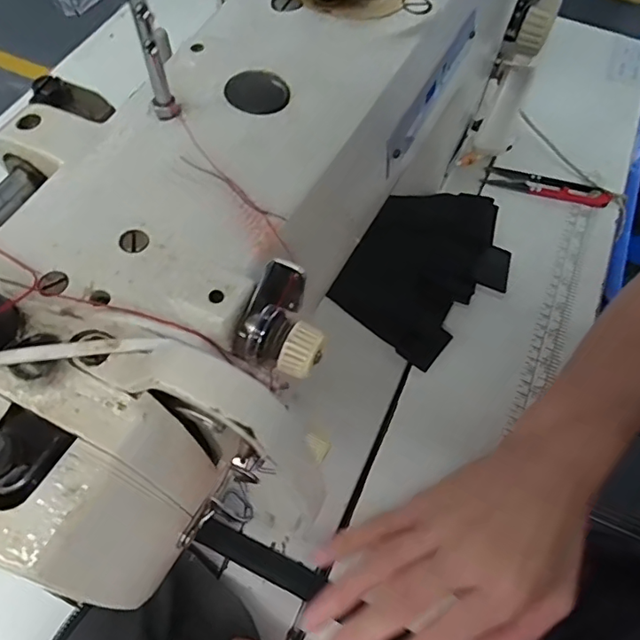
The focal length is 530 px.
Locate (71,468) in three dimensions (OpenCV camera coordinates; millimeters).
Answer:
(-54, 32, 115)

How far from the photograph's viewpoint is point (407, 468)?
0.34m

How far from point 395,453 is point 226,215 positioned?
0.24 meters

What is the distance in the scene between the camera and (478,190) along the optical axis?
461mm

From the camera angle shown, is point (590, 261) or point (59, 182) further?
point (590, 261)

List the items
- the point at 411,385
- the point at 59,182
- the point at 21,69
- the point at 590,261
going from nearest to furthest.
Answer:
the point at 59,182, the point at 411,385, the point at 590,261, the point at 21,69

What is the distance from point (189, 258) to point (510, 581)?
0.704 ft

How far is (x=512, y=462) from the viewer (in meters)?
0.27

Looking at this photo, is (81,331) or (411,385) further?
(411,385)

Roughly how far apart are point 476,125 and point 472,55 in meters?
0.09

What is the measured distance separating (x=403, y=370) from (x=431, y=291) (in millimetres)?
61

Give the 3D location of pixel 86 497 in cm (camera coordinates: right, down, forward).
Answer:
(-5.1, 3.9, 11.5)

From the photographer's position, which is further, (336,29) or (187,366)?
(336,29)

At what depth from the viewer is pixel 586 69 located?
642mm

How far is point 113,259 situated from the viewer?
13.5 centimetres

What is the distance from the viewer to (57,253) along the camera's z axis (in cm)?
13.6

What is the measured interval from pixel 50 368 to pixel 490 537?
0.712 feet

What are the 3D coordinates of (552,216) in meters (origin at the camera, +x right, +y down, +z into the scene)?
(0.198, -0.088, 0.446)

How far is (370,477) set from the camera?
1.093 feet

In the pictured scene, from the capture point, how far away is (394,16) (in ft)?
0.65

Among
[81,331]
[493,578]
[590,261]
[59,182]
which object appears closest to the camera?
[81,331]

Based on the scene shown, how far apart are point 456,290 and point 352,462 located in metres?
0.14

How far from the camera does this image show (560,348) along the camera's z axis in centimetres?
37.8
